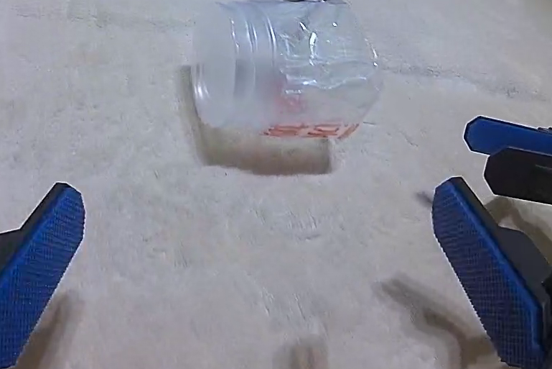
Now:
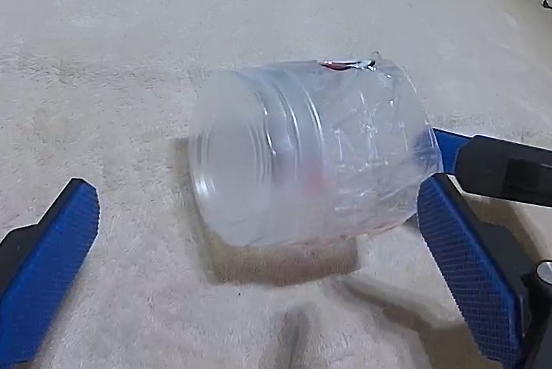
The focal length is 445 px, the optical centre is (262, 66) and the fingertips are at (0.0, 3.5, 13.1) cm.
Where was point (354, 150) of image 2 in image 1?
[299, 52]
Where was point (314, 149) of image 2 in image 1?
[269, 47]
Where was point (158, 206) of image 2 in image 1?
[167, 108]
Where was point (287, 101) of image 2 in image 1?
[251, 16]
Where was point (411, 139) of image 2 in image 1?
[350, 49]
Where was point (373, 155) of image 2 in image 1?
[315, 56]
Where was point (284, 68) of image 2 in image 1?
[254, 1]
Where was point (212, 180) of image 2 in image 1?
[205, 86]
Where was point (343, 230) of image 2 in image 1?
[299, 115]
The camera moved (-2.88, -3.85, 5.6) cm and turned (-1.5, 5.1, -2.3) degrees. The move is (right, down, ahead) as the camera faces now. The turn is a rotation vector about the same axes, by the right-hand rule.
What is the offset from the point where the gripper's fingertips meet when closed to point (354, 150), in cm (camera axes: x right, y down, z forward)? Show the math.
Same point in image 1: (299, 52)
Lens distortion: small
Without the rotation = (299, 52) rotated by (1.5, -5.1, 2.3) degrees = (260, 41)
Parallax in y = 41 − 150 = -109 px
Pixels from centre = 41 − 66 = -25 px
Depth = (focal length × move down − pixels from centre × move ahead) ÷ parallax = (445 × (-3.85) − (-25) × 5.6) ÷ (-109) = (-1713.25 − (-140)) ÷ (-109) = -1573.25 ÷ (-109) = 14.4 cm
Right of the camera = (x − centre x) × depth ÷ focal length = (354 − 262) × 14.4 ÷ 445 = 3.0 cm
Down from the camera = (y − centre y) × depth ÷ focal length = (150 − 66) × 14.4 ÷ 445 = 2.7 cm
Offset = (right, down, depth) − fingertips = (3.0, 2.7, 14.4) − (0.0, 3.5, 13.1) = (3.0, -0.8, 1.3) cm
Would the fingertips close on that exact spot? maybe
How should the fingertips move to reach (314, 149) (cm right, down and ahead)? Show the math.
Same point in image 1: (269, 47)
Lens distortion: small
Without the rotation = (269, 47) rotated by (1.5, -5.1, 2.3) degrees = (230, 35)
Parallax in y = 35 − 149 = -114 px
Pixels from centre = 35 − 66 = -31 px
Depth = (focal length × move down − pixels from centre × move ahead) ÷ parallax = (445 × (-3.85) − (-31) × 5.6) ÷ (-114) = (-1713.25 − (-173.6)) ÷ (-114) = -1539.65 ÷ (-114) = 13.5 cm
Right of the camera = (x − centre x) × depth ÷ focal length = (314 − 262) × 13.5 ÷ 445 = 1.6 cm
Down from the camera = (y − centre y) × depth ÷ focal length = (149 − 66) × 13.5 ÷ 445 = 2.5 cm
Offset = (right, down, depth) − fingertips = (1.6, 2.5, 13.5) − (0.0, 3.5, 13.1) = (1.6, -1.0, 0.4) cm
Would the fingertips close on that exact spot? maybe
